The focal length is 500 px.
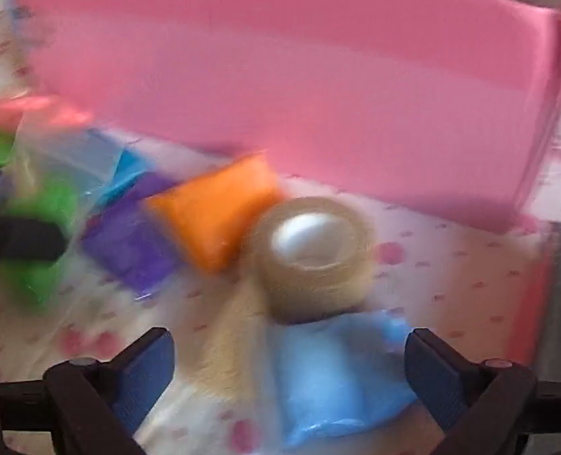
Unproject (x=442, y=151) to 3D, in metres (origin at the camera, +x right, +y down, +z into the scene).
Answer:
(0.066, -0.031, 0.195)

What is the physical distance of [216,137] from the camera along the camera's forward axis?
0.243 meters

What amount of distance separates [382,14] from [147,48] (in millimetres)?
113

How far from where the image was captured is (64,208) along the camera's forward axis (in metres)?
0.197

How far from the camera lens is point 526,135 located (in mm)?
172

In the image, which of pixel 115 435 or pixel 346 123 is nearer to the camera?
pixel 115 435

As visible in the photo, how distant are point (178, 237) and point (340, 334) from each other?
0.079 meters

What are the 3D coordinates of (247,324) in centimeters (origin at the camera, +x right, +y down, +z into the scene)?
(-1.2, 3.7, 18.6)

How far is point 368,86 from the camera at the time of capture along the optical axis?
0.614 ft

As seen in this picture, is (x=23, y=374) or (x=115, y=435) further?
(x=23, y=374)

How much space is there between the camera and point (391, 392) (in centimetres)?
15.0

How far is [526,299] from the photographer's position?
7.11 inches

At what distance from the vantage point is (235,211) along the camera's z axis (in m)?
0.204

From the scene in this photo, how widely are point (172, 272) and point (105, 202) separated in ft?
0.163

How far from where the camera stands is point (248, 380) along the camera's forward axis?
17.1 cm

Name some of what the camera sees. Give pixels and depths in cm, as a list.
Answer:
- orange bag [218, 205]: 20.4 cm
- beige tape roll [312, 261]: 17.9 cm
- purple bag [130, 246]: 20.5 cm
- light blue bag [332, 381]: 15.2 cm

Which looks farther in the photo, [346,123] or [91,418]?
[346,123]

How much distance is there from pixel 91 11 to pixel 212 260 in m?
0.135
